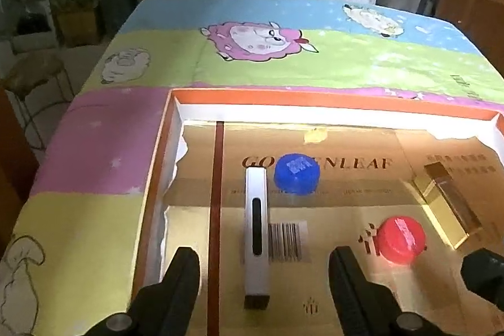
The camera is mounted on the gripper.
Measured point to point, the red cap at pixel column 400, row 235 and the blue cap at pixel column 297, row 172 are 0.076 metres apart.
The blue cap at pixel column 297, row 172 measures 0.029 metres across.
